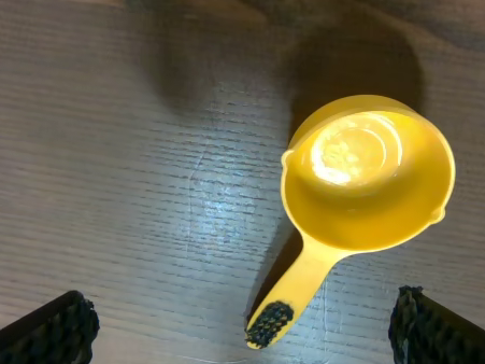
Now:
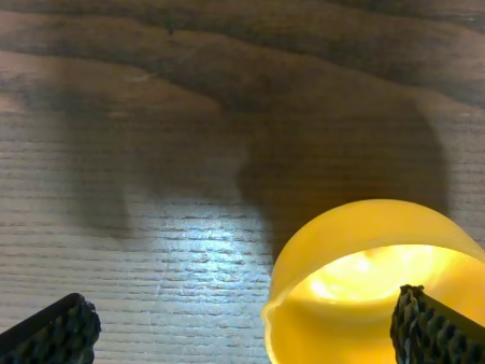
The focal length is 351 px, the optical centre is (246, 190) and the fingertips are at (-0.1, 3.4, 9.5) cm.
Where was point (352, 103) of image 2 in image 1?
[361, 29]
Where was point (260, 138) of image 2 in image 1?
[292, 48]
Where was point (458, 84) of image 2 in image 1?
[438, 24]
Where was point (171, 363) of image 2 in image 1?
[199, 223]
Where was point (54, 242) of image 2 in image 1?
[128, 113]
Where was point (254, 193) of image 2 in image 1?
[281, 90]
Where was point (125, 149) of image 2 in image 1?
[193, 44]
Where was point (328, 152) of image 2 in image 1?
[340, 64]
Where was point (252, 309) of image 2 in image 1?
[267, 184]
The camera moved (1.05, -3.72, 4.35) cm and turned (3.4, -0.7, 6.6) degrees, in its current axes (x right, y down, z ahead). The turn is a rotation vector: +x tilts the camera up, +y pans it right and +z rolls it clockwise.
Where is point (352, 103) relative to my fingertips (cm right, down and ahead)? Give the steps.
Same point in image 1: (361, 29)
Lens distortion: small
With the camera's turn undone = (361, 29) rotated by (-3.4, 0.7, -6.6) degrees = (345, 41)
Parallax in y = 41 - 103 = -62 px
Pixels from centre = 41 - 190 = -149 px
Depth = (focal length × move down - pixels from centre × move ahead) / parallax = (351 × (-3.72) - (-149) × 4.35) / (-62) = (-1305.72 - (-648.15)) / (-62) = -657.57 / (-62) = 10.6 cm
Right of the camera = (x - centre x) × depth / focal length = (352 - 246) × 10.6 / 351 = 3.2 cm
Down from the camera = (y - centre y) × depth / focal length = (103 - 190) × 10.6 / 351 = -2.6 cm
From the fingertips = (right, down, depth) - fingertips = (3.2, -2.6, 10.6) - (-0.1, 3.4, 9.5) = (3.3, -6.0, 1.1) cm
Between the fingers? no
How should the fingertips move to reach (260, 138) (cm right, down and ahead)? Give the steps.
Same point in image 1: (292, 48)
Lens distortion: small
With the camera's turn undone = (292, 48) rotated by (-3.4, 0.7, -6.6) degrees = (280, 67)
Parallax in y = 67 - 138 = -71 px
Pixels from centre = 67 - 190 = -123 px
Depth = (focal length × move down - pixels from centre × move ahead) / parallax = (351 × (-3.72) - (-123) × 4.35) / (-71) = (-1305.72 - (-535.05)) / (-71) = -770.67 / (-71) = 10.9 cm
Right of the camera = (x - centre x) × depth / focal length = (260 - 246) × 10.9 / 351 = 0.4 cm
Down from the camera = (y - centre y) × depth / focal length = (138 - 190) × 10.9 / 351 = -1.6 cm
From the fingertips = (right, down, depth) - fingertips = (0.4, -1.6, 10.9) - (-0.1, 3.4, 9.5) = (0.5, -5.0, 1.4) cm
Between the fingers? no
